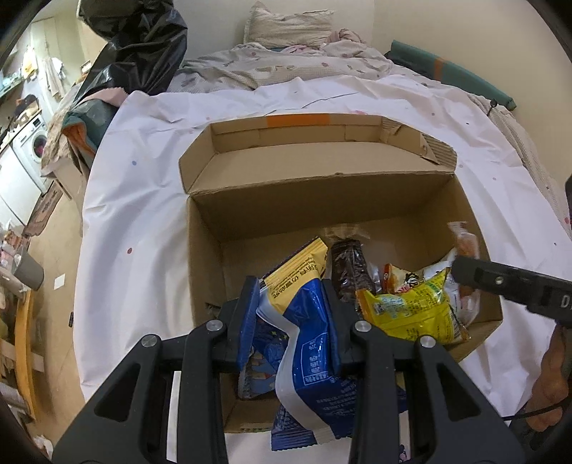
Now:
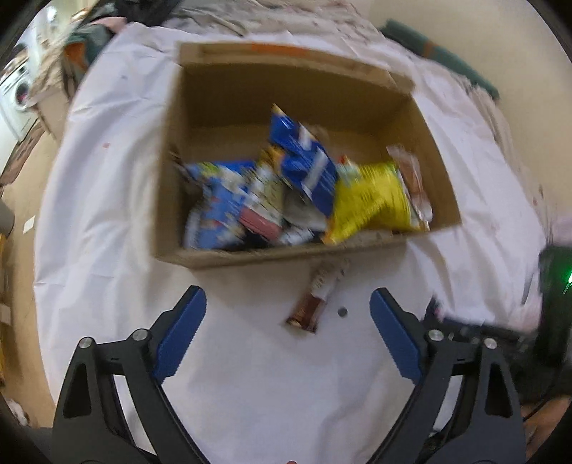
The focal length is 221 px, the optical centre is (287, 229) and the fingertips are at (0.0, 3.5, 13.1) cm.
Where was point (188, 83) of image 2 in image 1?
[205, 210]
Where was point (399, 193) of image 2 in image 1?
[445, 320]
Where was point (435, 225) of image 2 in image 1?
[478, 320]
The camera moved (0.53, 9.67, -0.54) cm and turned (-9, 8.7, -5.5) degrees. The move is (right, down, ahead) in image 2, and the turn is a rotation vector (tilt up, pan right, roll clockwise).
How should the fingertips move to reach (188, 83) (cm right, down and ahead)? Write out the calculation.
Same point in image 1: (205, 210)
Lens distortion: too large to triangulate
Depth by eye: about 17.0 cm
Right of the camera: about -10.0 cm
Down from the camera: about -14.7 cm
Offset = (right, down, depth) - fingertips = (-10.0, -14.7, 17.0) - (0.0, 3.5, 13.1) = (-10.0, -18.2, 3.9) cm
Would the fingertips close on that exact spot? no
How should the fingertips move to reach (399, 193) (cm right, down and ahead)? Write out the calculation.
Same point in image 1: (445, 320)
Lens distortion: too large to triangulate
Depth by eye: about 17.8 cm
Right of the camera: about 10.1 cm
Down from the camera: about -3.2 cm
Offset = (right, down, depth) - fingertips = (10.1, -3.2, 17.8) - (0.0, 3.5, 13.1) = (10.1, -6.7, 4.7) cm
Would the fingertips close on that exact spot? no
